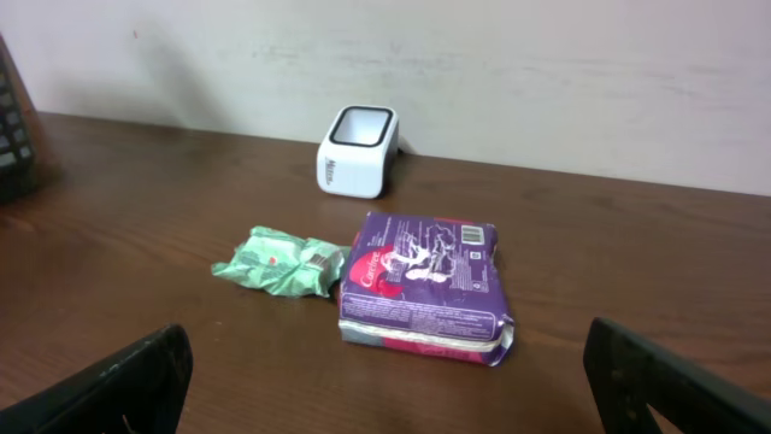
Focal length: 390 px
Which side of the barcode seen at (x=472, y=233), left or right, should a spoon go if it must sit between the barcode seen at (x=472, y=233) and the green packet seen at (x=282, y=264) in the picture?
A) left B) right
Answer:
A)
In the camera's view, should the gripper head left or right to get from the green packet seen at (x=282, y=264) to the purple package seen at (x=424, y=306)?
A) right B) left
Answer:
A)
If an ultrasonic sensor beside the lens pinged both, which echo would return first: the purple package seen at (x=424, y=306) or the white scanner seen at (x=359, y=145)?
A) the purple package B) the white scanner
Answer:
A)
